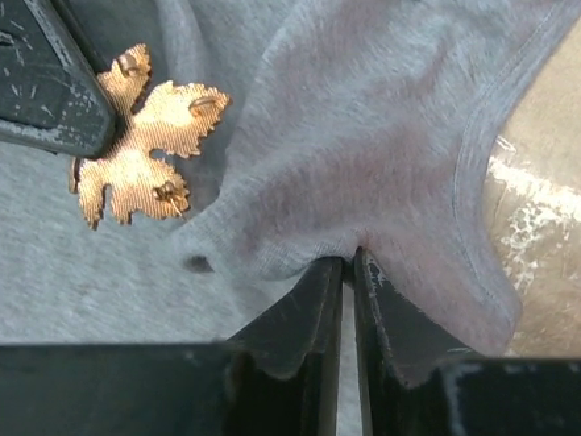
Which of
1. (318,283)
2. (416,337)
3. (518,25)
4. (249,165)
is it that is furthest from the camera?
(518,25)

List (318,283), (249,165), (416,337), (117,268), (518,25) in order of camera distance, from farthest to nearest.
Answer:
1. (117,268)
2. (518,25)
3. (249,165)
4. (318,283)
5. (416,337)

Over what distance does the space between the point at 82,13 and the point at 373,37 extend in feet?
0.417

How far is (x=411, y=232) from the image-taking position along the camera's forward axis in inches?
7.48

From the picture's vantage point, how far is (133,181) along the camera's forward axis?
130mm

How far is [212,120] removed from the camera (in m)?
0.131

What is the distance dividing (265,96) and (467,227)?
9.5 centimetres

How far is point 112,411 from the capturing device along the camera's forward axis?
0.034 meters

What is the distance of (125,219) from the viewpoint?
0.448 feet

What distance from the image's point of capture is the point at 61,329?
0.252m

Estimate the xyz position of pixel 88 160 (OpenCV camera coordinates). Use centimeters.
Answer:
(-5.0, -1.5, 13.4)

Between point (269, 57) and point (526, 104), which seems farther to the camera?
point (526, 104)

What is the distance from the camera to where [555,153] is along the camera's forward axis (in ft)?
0.671

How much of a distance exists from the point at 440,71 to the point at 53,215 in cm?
18.3

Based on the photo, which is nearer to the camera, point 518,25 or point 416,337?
point 416,337

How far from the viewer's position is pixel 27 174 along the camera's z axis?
249 millimetres

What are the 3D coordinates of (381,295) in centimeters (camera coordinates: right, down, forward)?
(2.0, 1.7, 11.1)

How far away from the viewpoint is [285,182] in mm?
156

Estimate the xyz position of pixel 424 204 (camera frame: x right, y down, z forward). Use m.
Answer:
(0.052, -0.005, 0.197)

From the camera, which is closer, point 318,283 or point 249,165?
point 318,283

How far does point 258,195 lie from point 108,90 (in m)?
0.047

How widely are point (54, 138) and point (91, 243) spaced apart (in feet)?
0.400
